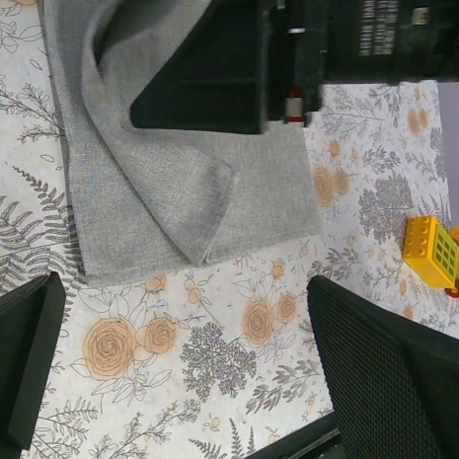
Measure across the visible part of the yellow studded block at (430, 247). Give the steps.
Physical size ≈ 9.1 cm
Edges: (426, 282), (435, 219)
Size in the image = √((435 − 426)² + (282 − 219)²) = 64 px
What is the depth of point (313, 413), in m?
0.414
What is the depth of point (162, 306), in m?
0.310
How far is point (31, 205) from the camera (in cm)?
25.5
